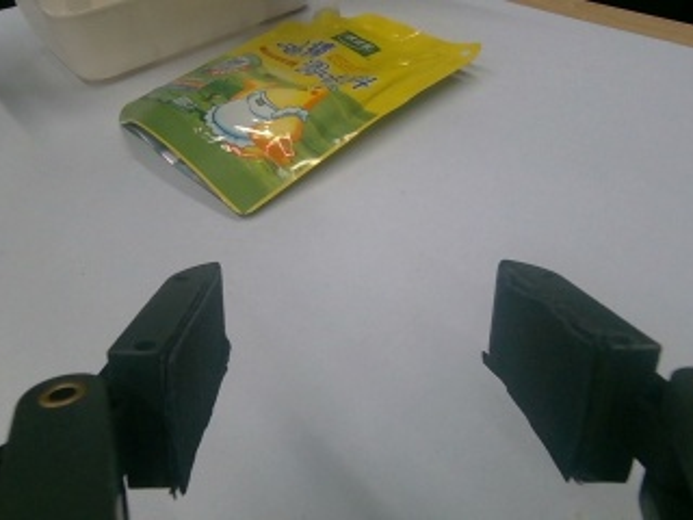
1. What's the depth of the surface at x=380, y=410 in this frame? Answer in a sentence.
The depth is 6.5 inches.
2. What's the depth of the surface at x=624, y=239 in this frame? Answer in a sentence.
The depth is 8.5 inches.
3. What's the depth of the surface at x=655, y=219 in this frame? Answer in a sentence.
The depth is 8.7 inches.
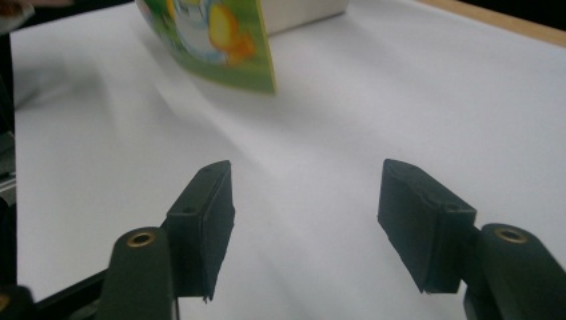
4. What's the depth of the surface at x=537, y=143 in this frame? Answer in a sentence.
The depth is 8.5 inches.
5. What's the depth of the surface at x=342, y=30 in this frame? Answer in a sentence.
The depth is 14.3 inches.
6. What's the depth of the surface at x=27, y=179 in this frame? Answer in a sentence.
The depth is 8.8 inches.
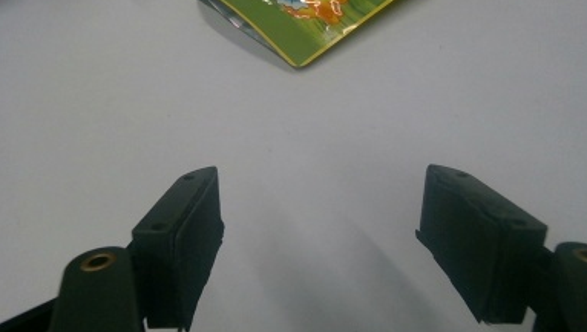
7. What's the depth of the surface at x=337, y=26 in this frame? Answer in a sentence.
The depth is 7.6 inches.
8. What's the depth of the surface at x=380, y=14 in this frame? Answer in a sentence.
The depth is 8.4 inches.
9. What's the depth of the surface at x=322, y=149 in this frame? Answer in a sentence.
The depth is 6.3 inches.
